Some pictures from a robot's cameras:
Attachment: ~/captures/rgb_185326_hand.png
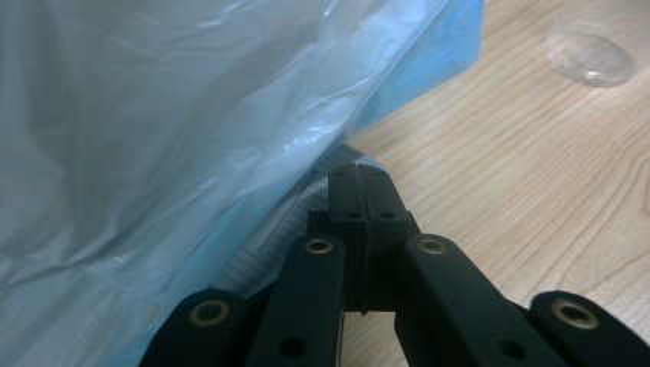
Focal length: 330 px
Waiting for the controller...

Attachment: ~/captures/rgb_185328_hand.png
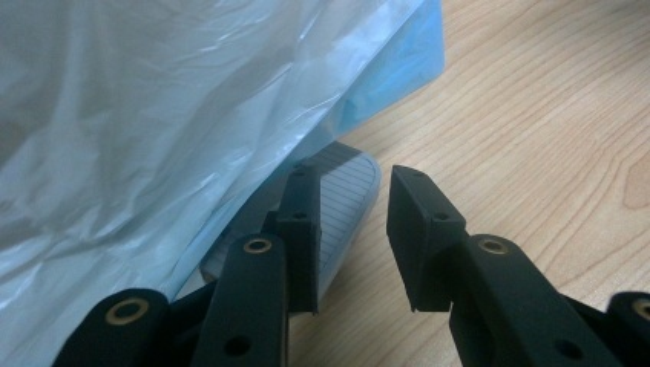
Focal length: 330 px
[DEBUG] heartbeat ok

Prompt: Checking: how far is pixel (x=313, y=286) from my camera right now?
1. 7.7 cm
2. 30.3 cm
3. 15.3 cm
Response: 1

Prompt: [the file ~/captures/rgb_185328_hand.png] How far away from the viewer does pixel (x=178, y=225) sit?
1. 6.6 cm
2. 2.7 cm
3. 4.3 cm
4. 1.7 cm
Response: 1

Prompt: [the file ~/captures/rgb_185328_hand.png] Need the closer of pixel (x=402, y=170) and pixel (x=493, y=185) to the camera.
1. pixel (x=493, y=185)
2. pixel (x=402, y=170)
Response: 2

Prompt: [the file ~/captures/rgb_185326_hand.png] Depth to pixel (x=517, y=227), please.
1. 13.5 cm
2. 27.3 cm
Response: 1

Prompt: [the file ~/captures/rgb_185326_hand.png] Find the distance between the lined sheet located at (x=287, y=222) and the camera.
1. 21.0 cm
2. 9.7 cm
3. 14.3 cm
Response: 2

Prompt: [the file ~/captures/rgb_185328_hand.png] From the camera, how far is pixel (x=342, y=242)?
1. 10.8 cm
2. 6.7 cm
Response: 1

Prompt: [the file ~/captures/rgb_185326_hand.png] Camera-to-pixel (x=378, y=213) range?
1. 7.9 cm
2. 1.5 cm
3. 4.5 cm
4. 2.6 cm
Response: 1

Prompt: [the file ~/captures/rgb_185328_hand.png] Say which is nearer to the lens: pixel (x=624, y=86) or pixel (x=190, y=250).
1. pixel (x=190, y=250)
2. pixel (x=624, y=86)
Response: 1

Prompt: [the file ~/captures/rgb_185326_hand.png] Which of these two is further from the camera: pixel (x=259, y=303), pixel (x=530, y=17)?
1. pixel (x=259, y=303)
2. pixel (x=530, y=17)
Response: 2

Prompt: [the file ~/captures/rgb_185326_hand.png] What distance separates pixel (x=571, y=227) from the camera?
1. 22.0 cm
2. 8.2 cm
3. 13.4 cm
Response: 3

